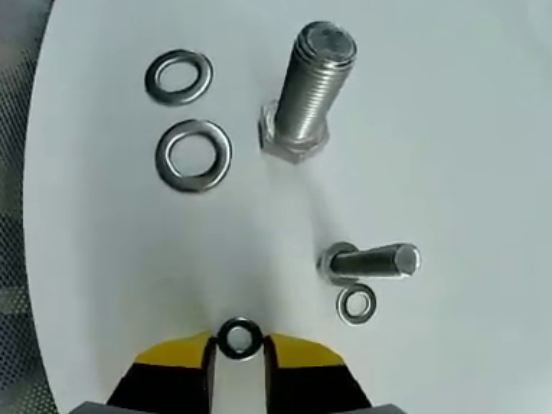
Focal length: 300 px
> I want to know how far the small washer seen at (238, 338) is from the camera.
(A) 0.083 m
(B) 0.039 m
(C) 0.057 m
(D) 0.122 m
D
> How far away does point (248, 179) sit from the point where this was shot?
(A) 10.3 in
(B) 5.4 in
B
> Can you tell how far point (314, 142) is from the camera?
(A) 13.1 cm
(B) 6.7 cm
A
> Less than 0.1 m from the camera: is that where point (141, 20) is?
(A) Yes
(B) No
B
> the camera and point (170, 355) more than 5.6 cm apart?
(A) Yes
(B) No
A
